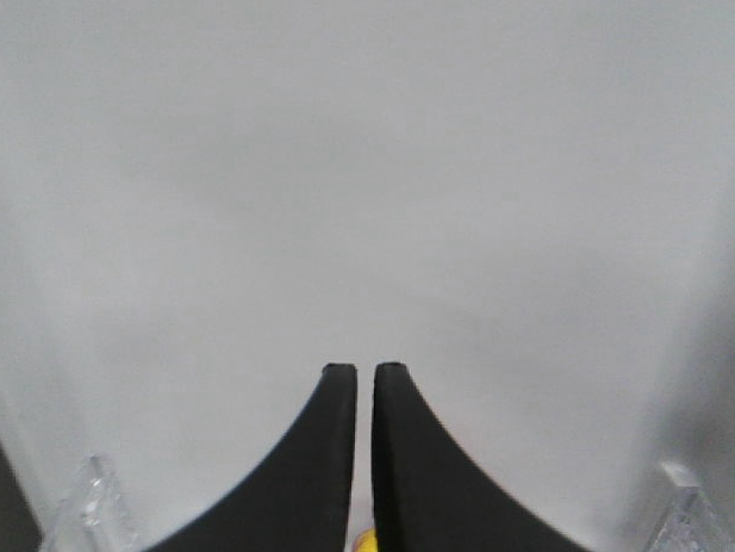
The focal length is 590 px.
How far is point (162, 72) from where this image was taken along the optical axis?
199mm

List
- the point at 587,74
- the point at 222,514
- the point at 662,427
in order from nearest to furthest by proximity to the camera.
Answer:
the point at 222,514 → the point at 587,74 → the point at 662,427

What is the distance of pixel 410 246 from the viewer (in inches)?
8.97

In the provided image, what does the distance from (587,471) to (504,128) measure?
17.3 centimetres

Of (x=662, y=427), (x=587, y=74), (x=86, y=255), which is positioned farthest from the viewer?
(x=662, y=427)

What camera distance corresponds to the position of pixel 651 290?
235mm

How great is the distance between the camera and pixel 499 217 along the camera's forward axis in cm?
22.2

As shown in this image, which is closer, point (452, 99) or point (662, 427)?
point (452, 99)

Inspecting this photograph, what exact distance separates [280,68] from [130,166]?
0.066 metres

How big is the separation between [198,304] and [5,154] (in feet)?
0.284

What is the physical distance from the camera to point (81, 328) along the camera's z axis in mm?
246

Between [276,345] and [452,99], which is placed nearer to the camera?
[452,99]

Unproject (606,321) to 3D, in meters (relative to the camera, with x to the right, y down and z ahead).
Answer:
(0.098, 0.019, 0.243)

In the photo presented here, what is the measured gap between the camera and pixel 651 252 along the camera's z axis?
0.228 m

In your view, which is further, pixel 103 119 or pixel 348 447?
pixel 103 119

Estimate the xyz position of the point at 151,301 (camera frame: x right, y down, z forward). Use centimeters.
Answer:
(-8.7, 1.0, 23.8)

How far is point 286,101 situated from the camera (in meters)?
0.205

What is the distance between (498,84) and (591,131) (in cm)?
3.8

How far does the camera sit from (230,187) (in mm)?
218

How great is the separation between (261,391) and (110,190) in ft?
0.350

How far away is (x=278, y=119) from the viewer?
0.681ft

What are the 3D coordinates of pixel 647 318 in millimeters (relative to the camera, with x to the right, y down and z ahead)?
(114, 17, 241)

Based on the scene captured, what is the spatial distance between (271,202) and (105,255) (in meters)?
0.069
